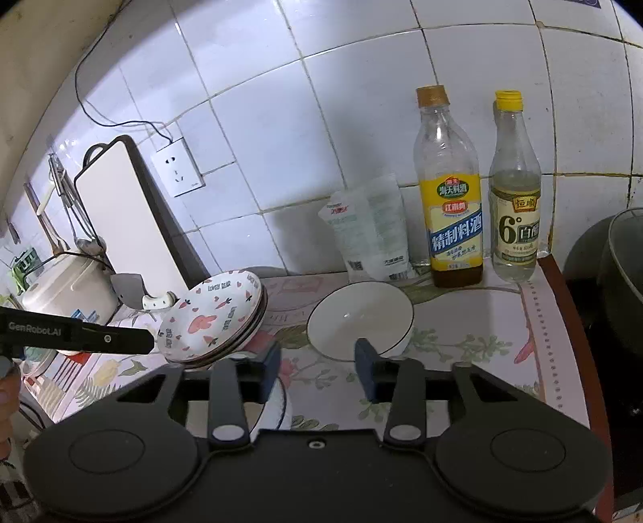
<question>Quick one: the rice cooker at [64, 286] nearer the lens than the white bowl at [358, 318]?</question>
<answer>Nope.</answer>
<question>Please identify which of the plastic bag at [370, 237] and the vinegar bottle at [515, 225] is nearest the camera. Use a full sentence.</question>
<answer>Checking the plastic bag at [370, 237] against the vinegar bottle at [515, 225], the one with less depth is the vinegar bottle.</answer>
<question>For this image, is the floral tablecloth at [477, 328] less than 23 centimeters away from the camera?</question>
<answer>Nope.</answer>
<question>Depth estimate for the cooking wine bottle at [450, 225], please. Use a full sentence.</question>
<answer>The cooking wine bottle at [450, 225] is at a depth of 33.5 centimeters.</answer>
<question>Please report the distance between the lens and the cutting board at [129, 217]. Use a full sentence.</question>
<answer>In camera coordinates, the cutting board at [129, 217] has a depth of 53.0 centimeters.</answer>
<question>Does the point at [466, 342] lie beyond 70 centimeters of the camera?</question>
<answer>Nope.</answer>
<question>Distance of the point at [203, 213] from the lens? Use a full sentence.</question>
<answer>The picture puts the point at [203, 213] at a depth of 51.6 centimeters.</answer>
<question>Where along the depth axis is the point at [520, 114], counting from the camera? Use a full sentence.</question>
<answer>Relative to the camera, the point at [520, 114] sits at a depth of 24.1 centimeters.</answer>
